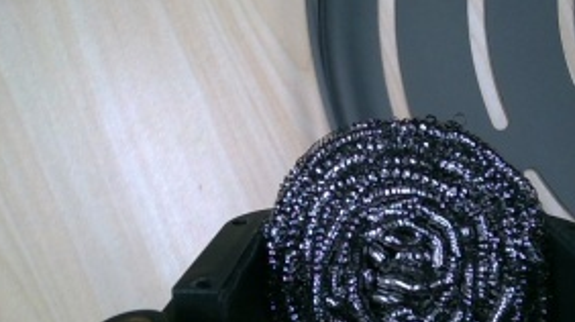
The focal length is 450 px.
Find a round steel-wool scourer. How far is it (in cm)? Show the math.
Position in the image: (402, 231)
Edge pixels: (271, 269), (544, 259)
Size in the image = √((544 - 271)² + (269 - 259)²) = 273 px
Real size ≈ 4.6 cm
Distance from the camera = focal length × real size / size in the image = 450 × 4.6 / 273 = 7.6 cm
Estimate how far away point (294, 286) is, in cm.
7.4
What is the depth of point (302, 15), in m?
0.201
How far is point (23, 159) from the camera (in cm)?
20.3
